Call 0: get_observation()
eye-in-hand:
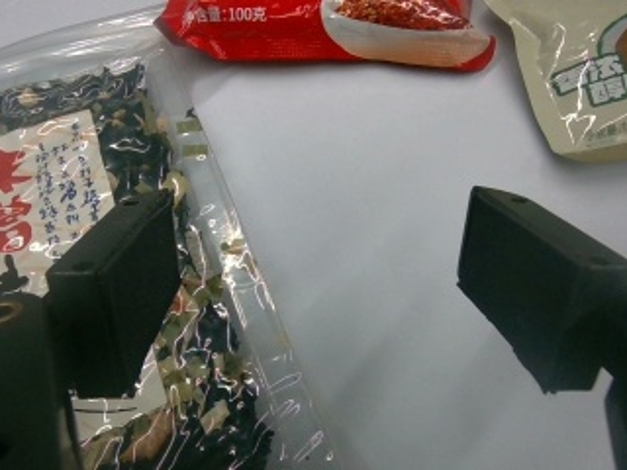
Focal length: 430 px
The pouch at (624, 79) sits 16.5cm from the camera.
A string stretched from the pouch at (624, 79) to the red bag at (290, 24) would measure 13.1cm.
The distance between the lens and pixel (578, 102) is 16.7cm.
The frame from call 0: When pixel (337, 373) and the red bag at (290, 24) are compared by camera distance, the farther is the red bag at (290, 24).
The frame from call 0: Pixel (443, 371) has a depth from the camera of 12.9cm.
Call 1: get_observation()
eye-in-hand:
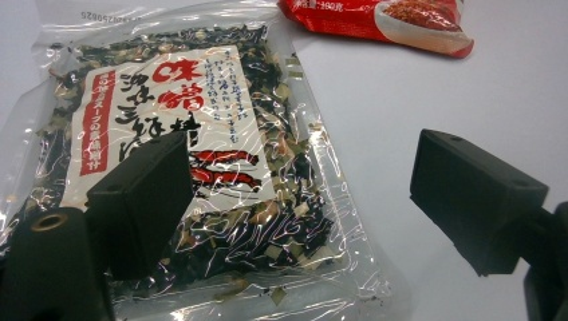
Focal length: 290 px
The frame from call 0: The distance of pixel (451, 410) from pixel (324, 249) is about 6.3cm.
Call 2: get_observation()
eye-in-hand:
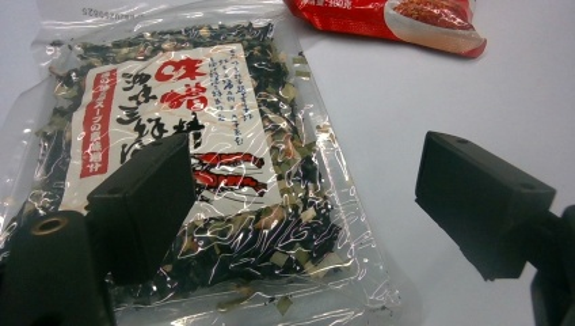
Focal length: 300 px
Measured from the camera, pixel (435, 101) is 18.9cm away.
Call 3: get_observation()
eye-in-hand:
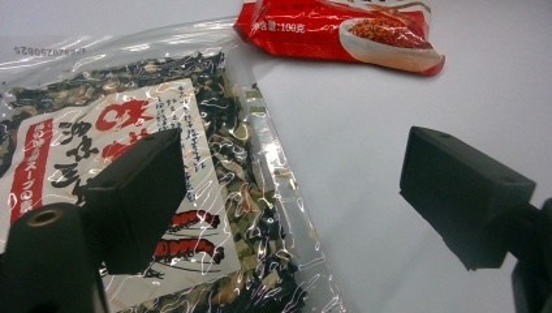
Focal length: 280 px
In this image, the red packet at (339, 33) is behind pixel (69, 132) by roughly 3.4cm.
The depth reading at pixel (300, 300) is 11.7cm.
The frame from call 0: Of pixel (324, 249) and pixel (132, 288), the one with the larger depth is pixel (324, 249).
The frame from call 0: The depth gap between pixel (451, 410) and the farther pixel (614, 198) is 3.4cm.
